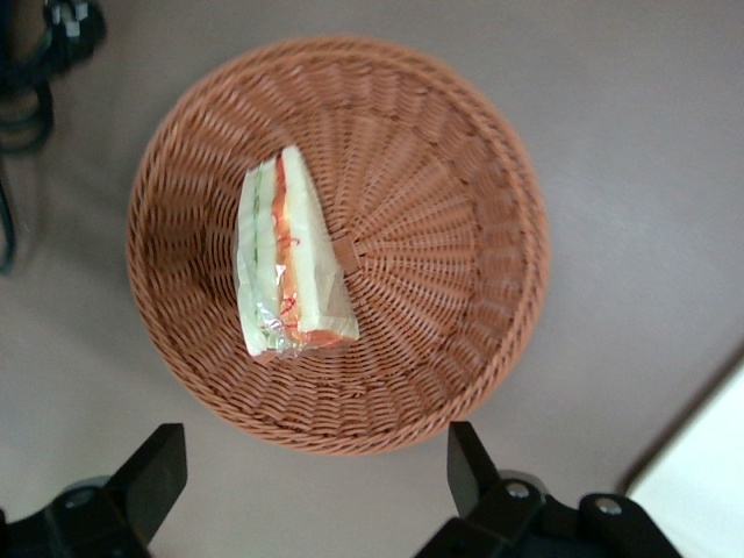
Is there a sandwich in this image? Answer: Yes.
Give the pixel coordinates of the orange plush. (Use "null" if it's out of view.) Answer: null
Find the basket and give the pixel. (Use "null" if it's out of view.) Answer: (448, 233)
